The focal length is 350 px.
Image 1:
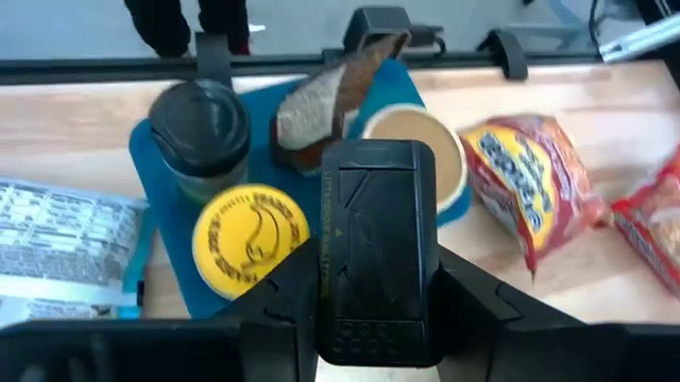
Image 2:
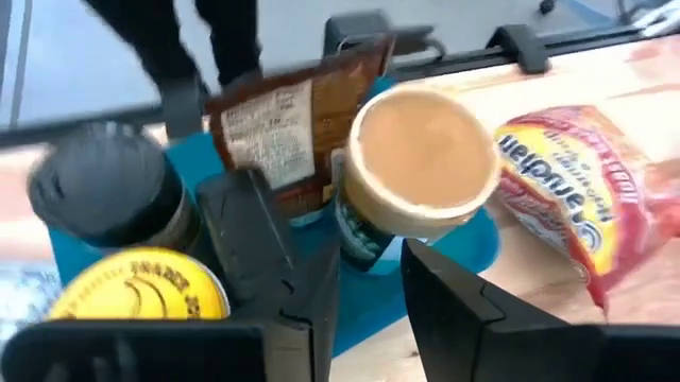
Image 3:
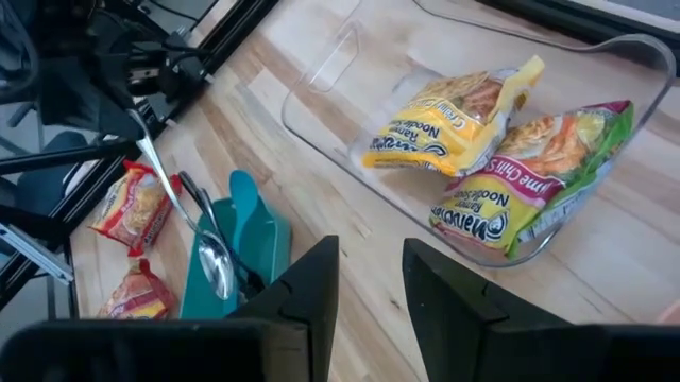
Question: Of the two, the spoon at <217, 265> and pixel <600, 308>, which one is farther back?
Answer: In terms of distance to the camera, between the spoon at <217, 265> and pixel <600, 308> the larger belongs to the spoon at <217, 265>.

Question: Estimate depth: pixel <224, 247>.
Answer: The distance between the lens and pixel <224, 247> is 14.9 inches.

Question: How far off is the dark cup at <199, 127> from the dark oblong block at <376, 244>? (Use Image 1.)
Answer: The distance of the dark oblong block at <376, 244> from the dark cup at <199, 127> is about 4.3 inches.

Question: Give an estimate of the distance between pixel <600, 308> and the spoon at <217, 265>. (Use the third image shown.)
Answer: The distance separating pixel <600, 308> and the spoon at <217, 265> is roughly 13.7 inches.

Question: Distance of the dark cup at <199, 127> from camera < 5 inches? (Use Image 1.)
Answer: No

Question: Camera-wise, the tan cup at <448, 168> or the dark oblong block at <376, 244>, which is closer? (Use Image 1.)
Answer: In the comparison between the tan cup at <448, 168> and the dark oblong block at <376, 244>, the closer to the camera is the dark oblong block.

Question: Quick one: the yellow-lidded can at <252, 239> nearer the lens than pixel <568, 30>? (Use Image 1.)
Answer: Yes

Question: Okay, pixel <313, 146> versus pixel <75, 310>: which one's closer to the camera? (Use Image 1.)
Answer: Of pixel <75, 310> and pixel <313, 146>, the one nearer the lens is pixel <75, 310>.

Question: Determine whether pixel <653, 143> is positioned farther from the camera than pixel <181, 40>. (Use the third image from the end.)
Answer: No

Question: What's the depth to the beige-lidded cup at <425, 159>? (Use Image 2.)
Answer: Relative to the camera, the beige-lidded cup at <425, 159> sits at a depth of 5.0 inches.

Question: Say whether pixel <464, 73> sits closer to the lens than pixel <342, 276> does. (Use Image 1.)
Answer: No

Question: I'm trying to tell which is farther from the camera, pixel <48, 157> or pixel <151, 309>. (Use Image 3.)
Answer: Between pixel <48, 157> and pixel <151, 309>, the greater distance from the camera belongs to pixel <48, 157>.

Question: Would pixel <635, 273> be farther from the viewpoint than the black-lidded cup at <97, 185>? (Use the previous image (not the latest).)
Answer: Yes

